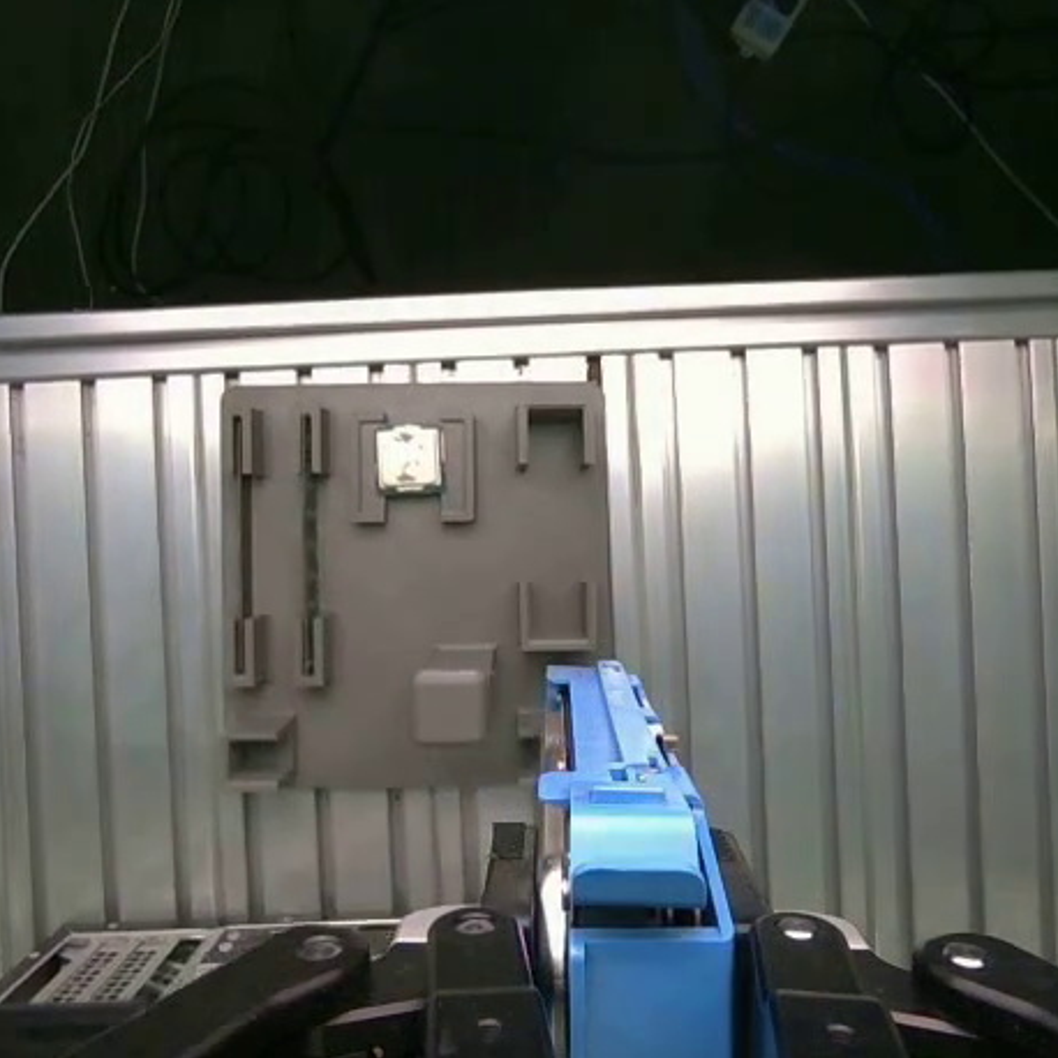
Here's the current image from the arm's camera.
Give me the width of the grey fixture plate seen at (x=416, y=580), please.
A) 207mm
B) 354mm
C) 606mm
A) 207mm
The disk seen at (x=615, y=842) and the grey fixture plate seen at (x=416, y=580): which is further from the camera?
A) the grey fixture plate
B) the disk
A) the grey fixture plate
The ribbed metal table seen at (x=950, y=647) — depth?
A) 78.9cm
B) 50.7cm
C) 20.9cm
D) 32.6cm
B) 50.7cm
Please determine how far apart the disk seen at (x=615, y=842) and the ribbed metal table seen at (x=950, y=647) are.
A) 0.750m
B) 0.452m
B) 0.452m
